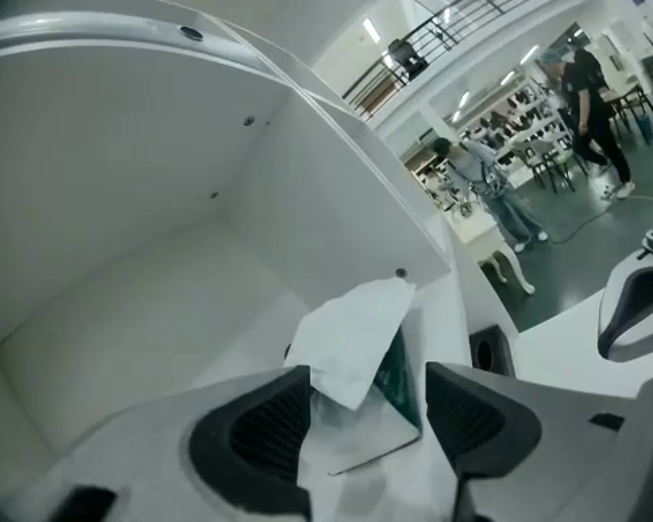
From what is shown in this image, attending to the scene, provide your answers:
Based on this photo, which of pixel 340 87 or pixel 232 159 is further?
pixel 340 87

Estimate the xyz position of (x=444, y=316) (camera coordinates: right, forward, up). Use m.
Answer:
(0.116, 0.176, -0.056)

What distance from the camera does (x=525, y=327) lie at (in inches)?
41.26

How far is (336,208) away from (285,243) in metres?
0.107

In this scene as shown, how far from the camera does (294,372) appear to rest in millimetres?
87

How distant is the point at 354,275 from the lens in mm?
287

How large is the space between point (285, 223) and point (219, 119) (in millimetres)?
159

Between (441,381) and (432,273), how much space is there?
191 mm

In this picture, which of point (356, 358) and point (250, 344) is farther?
point (250, 344)

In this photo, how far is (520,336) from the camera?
0.468m

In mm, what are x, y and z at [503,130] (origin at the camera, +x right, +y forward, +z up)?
(3358, 2687, 2698)

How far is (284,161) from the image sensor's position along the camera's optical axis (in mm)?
259

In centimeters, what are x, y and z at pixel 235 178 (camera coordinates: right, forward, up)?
(-14.1, 29.7, 12.4)

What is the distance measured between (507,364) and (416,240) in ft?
1.691

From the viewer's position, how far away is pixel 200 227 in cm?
31.6

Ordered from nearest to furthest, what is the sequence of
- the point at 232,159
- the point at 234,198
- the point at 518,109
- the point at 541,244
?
the point at 232,159 → the point at 234,198 → the point at 541,244 → the point at 518,109

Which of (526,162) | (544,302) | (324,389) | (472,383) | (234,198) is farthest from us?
(526,162)

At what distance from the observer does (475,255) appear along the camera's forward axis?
135.2 cm

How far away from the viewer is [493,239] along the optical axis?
1.238 metres

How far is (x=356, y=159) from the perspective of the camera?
216mm

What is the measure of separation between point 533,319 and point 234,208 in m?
1.926

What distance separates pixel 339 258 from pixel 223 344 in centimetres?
19.4

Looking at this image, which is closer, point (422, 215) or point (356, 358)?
point (356, 358)
